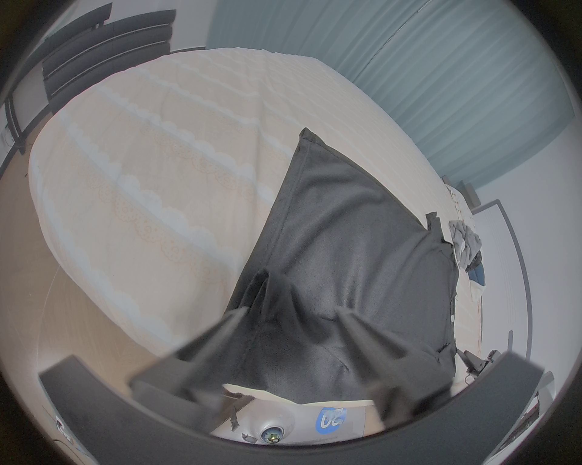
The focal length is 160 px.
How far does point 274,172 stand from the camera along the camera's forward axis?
170 millimetres

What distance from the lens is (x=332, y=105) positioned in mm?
345

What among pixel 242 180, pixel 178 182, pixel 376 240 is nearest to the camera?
pixel 178 182

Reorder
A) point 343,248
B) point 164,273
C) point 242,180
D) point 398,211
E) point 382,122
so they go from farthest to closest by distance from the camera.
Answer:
point 382,122, point 398,211, point 343,248, point 242,180, point 164,273

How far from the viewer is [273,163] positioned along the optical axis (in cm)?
17.4

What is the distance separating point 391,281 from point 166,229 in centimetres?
26.6

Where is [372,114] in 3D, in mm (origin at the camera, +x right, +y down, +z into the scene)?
(361, -515, 537)

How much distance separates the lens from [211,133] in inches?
5.90

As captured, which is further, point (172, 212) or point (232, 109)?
point (232, 109)

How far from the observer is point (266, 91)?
23.4 centimetres

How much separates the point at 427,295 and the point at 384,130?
597 millimetres

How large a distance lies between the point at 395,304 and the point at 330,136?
29.9cm

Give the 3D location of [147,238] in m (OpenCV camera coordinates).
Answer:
(-0.109, 0.004, 0.095)

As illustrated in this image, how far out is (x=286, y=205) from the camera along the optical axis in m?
0.159

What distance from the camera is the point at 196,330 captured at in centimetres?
9.3

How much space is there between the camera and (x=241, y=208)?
0.138 meters

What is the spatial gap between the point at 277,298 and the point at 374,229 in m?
0.169

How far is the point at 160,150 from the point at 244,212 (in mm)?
111

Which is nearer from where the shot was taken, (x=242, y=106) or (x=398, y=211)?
(x=242, y=106)

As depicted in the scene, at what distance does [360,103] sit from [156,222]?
2.628 feet

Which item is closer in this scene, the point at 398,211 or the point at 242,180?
the point at 242,180

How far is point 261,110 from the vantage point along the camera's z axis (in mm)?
202

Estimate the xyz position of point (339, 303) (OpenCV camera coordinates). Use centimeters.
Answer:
(5.0, 7.1, 14.7)
